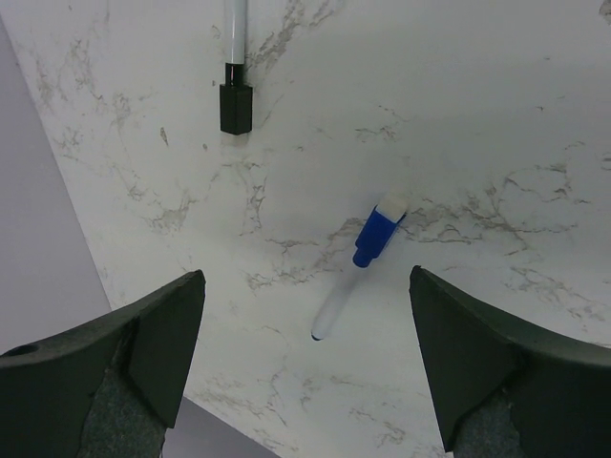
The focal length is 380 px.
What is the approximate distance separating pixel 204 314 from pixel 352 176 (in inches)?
7.62

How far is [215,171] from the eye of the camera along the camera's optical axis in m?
0.229

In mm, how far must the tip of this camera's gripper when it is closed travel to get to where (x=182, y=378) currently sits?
57

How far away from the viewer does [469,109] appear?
0.453 ft

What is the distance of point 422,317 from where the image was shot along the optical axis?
13.4 centimetres

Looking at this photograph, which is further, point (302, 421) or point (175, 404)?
point (302, 421)

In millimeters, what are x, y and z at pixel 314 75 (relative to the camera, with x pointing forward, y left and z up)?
(166, -2, 69)

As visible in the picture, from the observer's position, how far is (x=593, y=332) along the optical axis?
0.146 m

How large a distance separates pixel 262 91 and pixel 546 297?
0.517 feet

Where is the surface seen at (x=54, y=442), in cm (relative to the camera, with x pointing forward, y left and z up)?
(6.6, 4.6, -3.8)

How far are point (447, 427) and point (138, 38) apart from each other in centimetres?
24.7

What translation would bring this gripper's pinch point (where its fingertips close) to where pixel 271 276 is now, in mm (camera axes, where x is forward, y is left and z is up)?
(91, 23, -11)

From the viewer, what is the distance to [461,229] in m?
0.159

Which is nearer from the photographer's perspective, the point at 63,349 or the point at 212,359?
the point at 63,349

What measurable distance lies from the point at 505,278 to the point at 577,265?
0.026 meters

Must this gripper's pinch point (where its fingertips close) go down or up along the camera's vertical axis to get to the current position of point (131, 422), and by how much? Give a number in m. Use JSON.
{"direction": "down", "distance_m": 0.027}

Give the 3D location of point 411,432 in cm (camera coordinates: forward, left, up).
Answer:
(22.9, -6.2, -12.5)

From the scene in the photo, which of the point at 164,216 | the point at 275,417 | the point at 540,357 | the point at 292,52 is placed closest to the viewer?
the point at 540,357

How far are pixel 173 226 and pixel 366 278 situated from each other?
0.158 metres

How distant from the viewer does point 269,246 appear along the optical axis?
0.754 feet

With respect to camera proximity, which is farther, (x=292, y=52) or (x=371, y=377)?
(x=371, y=377)

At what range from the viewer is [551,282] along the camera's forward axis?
0.483 ft

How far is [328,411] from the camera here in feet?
0.879

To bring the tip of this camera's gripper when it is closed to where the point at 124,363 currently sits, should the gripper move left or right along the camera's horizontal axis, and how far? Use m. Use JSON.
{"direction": "left", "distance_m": 0.041}

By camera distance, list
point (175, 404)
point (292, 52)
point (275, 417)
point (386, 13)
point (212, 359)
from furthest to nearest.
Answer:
point (212, 359) > point (275, 417) > point (292, 52) > point (386, 13) > point (175, 404)

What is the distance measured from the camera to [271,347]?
0.901 feet

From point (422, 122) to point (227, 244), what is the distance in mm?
153
